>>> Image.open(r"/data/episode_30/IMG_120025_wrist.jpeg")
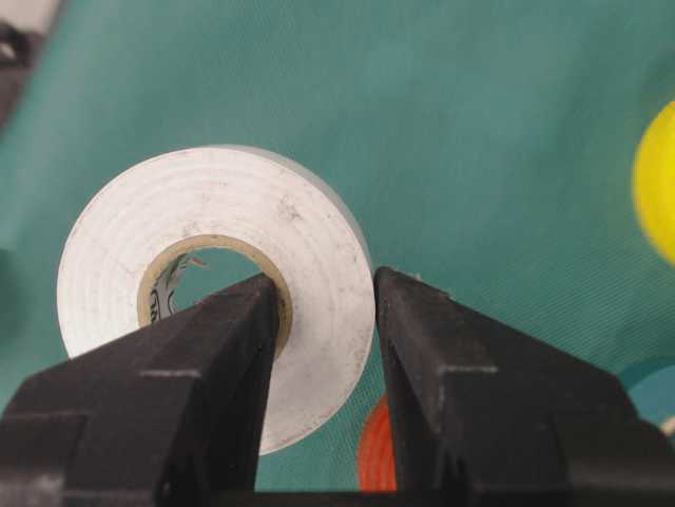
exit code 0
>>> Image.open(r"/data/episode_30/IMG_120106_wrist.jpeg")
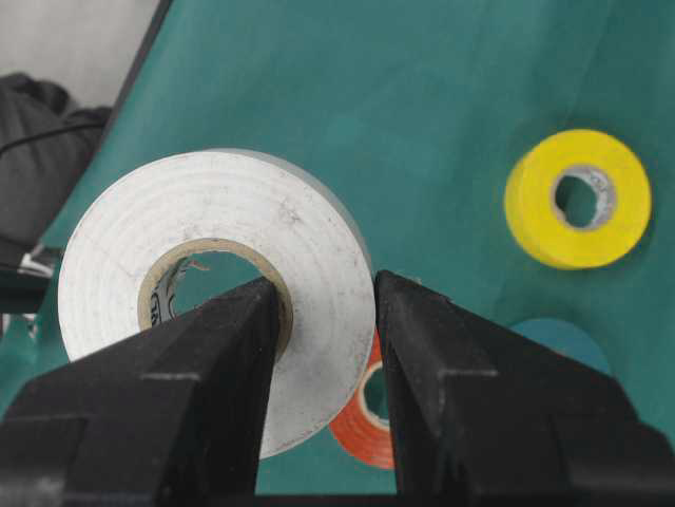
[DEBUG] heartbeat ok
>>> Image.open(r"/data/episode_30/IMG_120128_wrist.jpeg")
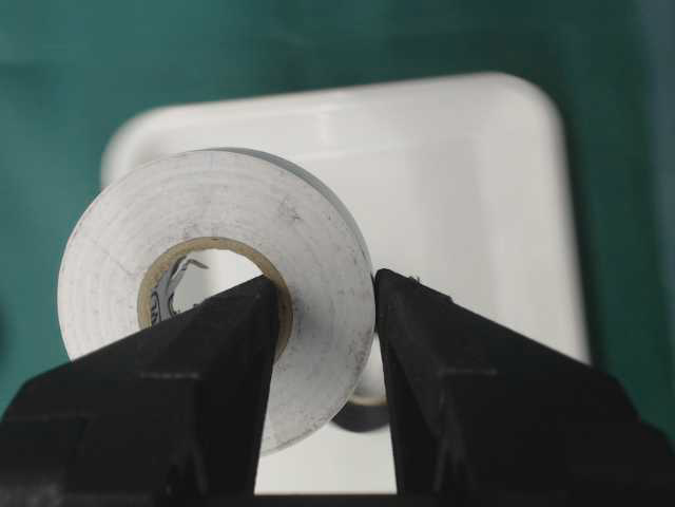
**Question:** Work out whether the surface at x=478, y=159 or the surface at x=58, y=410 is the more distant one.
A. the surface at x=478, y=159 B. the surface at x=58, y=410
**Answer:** A

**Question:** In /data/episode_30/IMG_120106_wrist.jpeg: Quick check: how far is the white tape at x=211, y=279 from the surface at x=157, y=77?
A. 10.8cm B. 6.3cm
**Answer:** A

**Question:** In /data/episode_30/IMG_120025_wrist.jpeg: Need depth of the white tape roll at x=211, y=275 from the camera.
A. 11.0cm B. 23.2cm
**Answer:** B

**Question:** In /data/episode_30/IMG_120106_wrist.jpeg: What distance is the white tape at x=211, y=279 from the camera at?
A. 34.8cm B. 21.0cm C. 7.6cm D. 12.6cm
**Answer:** A

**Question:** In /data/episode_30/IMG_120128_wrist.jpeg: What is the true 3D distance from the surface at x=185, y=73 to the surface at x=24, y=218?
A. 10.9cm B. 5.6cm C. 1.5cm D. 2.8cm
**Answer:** A

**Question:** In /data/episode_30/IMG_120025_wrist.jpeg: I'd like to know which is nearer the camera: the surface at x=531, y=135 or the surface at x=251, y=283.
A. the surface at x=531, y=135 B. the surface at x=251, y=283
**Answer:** B

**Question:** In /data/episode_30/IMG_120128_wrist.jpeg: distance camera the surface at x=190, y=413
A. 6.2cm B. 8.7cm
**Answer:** B

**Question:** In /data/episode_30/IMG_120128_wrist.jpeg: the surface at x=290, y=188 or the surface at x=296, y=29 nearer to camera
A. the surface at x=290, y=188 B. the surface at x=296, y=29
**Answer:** A

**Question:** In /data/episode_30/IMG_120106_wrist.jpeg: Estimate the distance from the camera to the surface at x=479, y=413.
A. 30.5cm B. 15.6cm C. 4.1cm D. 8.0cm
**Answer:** D

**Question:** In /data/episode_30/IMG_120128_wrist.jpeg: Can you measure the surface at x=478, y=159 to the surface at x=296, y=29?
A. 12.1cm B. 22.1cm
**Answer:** A

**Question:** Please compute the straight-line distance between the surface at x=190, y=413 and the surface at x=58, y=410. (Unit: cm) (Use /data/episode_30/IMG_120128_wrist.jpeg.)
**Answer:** 1.6cm

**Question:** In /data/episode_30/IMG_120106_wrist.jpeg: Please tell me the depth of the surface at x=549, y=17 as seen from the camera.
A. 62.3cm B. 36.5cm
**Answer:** B

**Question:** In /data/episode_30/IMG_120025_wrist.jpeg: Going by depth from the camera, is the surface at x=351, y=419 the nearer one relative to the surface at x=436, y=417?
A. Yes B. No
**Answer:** B

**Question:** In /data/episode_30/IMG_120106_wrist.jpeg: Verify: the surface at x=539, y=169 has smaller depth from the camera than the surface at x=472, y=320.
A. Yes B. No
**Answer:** B

